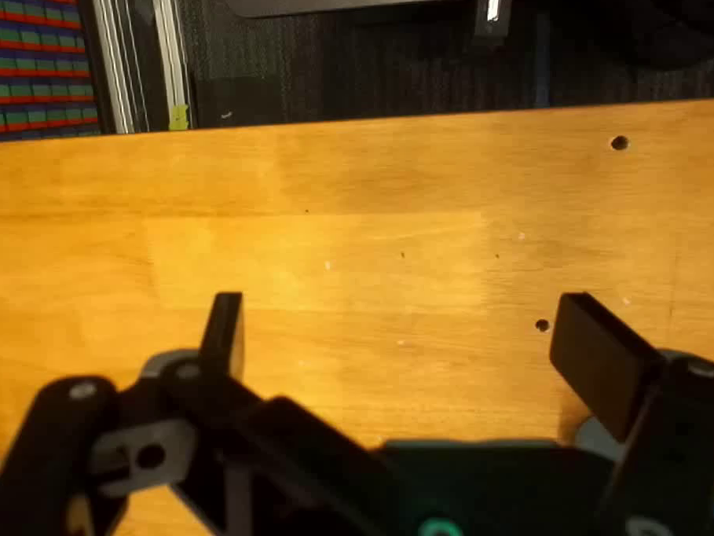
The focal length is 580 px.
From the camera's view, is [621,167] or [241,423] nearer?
[241,423]

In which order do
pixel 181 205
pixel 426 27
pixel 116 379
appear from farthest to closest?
pixel 426 27
pixel 116 379
pixel 181 205

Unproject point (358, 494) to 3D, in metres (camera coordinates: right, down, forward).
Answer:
(0.000, 0.030, 0.076)

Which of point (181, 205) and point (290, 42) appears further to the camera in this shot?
point (290, 42)

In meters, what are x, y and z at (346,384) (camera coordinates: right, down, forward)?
(-0.009, 0.095, 0.471)

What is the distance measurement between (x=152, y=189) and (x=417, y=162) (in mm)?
213

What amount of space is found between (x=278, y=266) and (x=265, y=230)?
0.03 metres

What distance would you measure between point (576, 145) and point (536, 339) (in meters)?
0.14

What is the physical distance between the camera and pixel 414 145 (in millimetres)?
414

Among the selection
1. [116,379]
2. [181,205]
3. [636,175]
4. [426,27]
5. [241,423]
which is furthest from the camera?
[426,27]

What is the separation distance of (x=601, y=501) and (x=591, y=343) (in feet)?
0.25

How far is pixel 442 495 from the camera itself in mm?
78

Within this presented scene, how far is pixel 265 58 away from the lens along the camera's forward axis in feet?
3.81

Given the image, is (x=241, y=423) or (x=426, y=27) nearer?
(x=241, y=423)

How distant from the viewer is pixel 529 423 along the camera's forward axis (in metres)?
0.45

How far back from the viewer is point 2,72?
79.3 cm

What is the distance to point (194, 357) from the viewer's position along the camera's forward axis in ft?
0.38

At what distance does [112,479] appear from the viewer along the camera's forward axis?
10.4 centimetres

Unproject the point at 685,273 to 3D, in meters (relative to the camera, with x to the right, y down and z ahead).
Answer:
(0.216, 0.003, 0.406)

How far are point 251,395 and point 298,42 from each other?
114.7 cm

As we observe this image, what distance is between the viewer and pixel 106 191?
46.4cm

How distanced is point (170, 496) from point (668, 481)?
53.8 centimetres

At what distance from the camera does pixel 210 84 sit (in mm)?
1194
